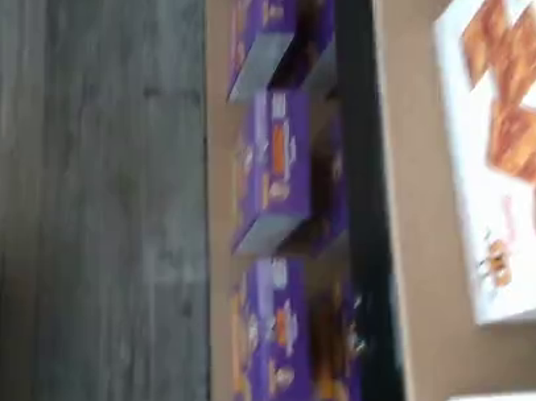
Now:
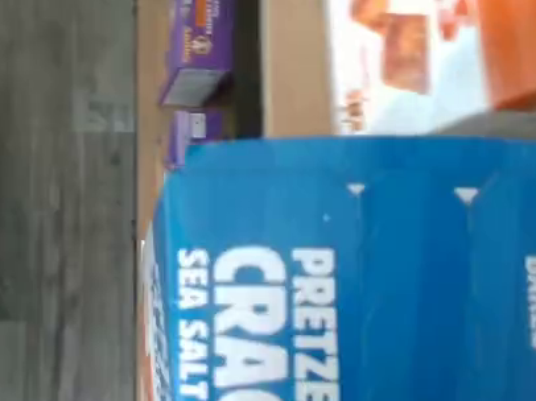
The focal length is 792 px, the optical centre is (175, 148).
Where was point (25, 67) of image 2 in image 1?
[97, 217]
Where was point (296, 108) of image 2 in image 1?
[431, 263]
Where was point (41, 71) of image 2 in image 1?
[113, 221]
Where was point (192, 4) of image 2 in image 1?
[269, 150]
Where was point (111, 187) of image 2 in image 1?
[184, 340]
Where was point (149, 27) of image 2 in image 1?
[221, 174]
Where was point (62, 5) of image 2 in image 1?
[133, 155]
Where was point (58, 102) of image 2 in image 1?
[130, 251]
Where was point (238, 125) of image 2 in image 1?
[358, 280]
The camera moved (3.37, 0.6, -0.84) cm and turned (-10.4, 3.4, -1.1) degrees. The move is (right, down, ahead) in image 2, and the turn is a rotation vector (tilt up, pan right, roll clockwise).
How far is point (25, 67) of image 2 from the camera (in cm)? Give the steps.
Same point in image 1: (97, 217)
Lens distortion: small
With the camera's turn undone = (97, 217) rotated by (10.4, -3.4, 1.1) degrees = (49, 71)
Disparity in x = 49 - 25 = 24 px
Pixels from centre = 49 - 175 = -126 px
Depth = (focal length × move right - pixels from centre × move ahead) / disparity = (792 × 3.37 - (-126) × (-0.84)) / 24 = (2669.04 - 105.84) / 24 = 2563.2 / 24 = 106.8 cm
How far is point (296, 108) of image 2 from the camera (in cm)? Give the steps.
Same point in image 1: (431, 263)
Lens distortion: small
With the camera's turn undone = (431, 263) rotated by (10.4, -3.4, 1.1) degrees = (377, 122)
Disparity in x = 377 - 296 = 81 px
Pixels from centre = 377 - 175 = 202 px
Depth = (focal length × move right - pixels from centre × move ahead) / disparity = (792 × 3.37 - 202 × (-0.84)) / 81 = (2669.04 - (-169.68)) / 81 = 2838.72 / 81 = 35.0 cm
